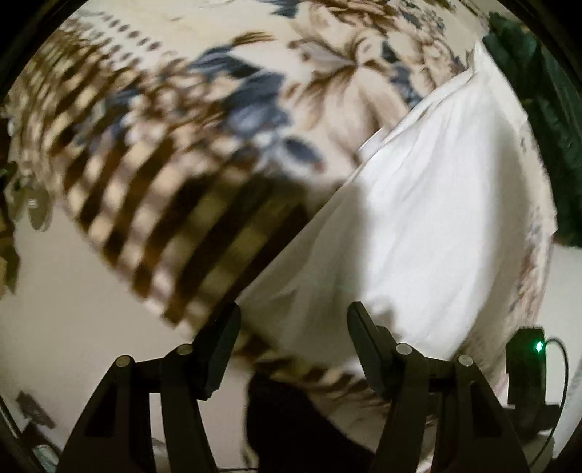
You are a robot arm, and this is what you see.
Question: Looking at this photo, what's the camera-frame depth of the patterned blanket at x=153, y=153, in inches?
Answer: 4.1in

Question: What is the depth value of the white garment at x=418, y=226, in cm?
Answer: 14.7cm

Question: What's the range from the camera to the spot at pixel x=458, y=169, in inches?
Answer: 6.1in

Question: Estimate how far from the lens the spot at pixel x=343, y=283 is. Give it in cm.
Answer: 13.8cm

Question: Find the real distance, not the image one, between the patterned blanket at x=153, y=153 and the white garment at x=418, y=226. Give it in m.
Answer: 0.185m

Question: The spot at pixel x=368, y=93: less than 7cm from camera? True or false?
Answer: False

